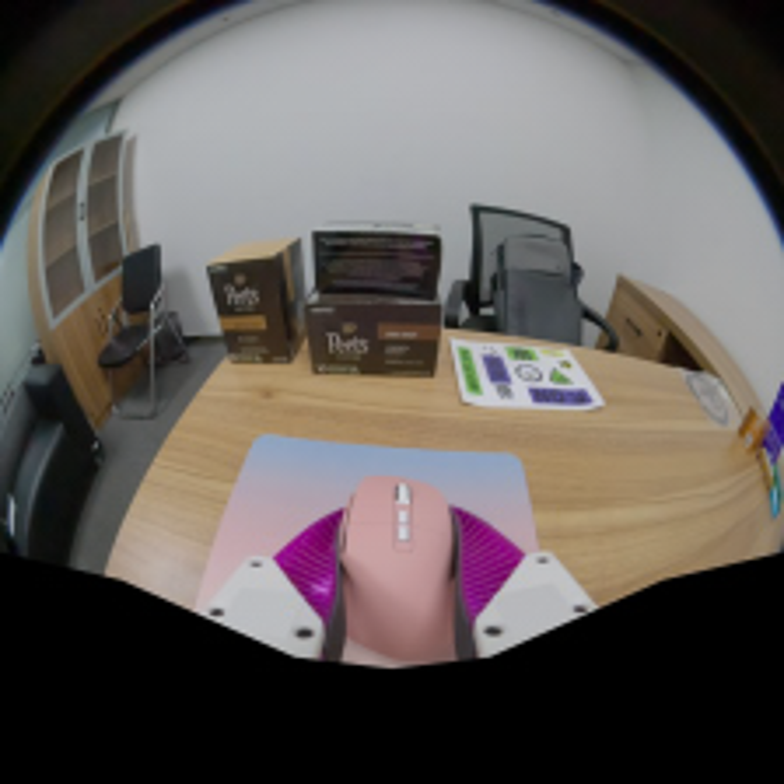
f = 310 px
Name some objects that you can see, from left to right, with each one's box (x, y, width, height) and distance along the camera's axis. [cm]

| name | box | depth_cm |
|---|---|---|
| pink and blue mousepad | [196, 434, 343, 231] | 11.1 |
| brown coffee box | [206, 238, 98, 126] | 31.6 |
| brown coffee box | [304, 290, 137, 88] | 33.4 |
| black mesh office chair | [444, 203, 176, 147] | 90.2 |
| white sticker sheet | [452, 340, 154, 70] | 37.8 |

